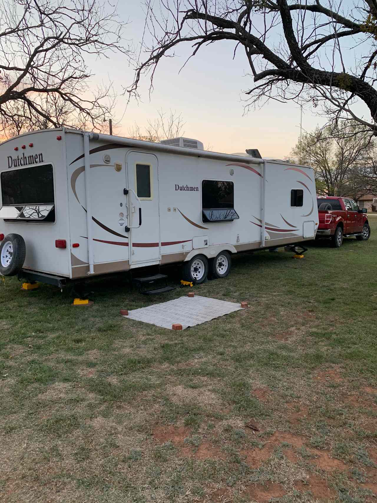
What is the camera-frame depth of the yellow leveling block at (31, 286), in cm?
741.4
